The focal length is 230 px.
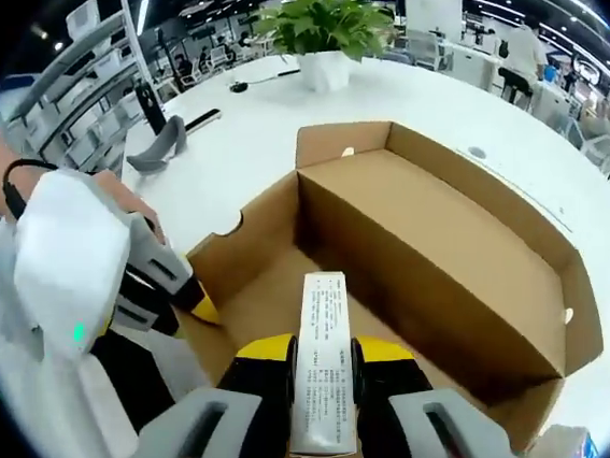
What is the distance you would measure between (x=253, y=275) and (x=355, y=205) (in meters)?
0.135

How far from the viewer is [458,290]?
11.6cm

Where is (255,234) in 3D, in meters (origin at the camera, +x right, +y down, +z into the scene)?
(-0.045, 0.005, 0.202)

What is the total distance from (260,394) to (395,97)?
0.648 m

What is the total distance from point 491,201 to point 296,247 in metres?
0.232

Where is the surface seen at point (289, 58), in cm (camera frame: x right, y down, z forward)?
(-10.4, -102.3, 107.9)

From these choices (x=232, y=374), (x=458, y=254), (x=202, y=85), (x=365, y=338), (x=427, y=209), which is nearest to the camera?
(x=232, y=374)

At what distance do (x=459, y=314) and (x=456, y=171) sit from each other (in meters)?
0.171

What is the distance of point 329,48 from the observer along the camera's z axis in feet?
1.465

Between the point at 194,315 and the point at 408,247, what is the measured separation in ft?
0.572

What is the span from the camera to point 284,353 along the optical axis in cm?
8.6

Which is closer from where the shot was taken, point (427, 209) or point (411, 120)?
point (427, 209)

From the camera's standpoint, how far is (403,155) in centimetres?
26.2

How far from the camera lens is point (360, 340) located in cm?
9.8

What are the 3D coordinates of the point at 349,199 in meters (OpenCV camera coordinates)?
(0.033, -0.022, 0.169)

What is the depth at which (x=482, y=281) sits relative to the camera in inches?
4.65

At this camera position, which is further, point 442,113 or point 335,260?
point 442,113

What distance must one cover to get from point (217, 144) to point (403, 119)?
0.413 metres

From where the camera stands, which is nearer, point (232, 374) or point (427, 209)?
point (232, 374)

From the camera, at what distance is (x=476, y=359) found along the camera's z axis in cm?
12.2

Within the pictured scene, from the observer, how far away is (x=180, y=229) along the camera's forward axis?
0.318 metres

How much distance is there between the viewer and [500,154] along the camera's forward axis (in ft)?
1.020

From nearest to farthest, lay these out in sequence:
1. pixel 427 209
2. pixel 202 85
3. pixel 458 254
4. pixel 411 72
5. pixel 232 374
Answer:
pixel 232 374 < pixel 458 254 < pixel 427 209 < pixel 411 72 < pixel 202 85
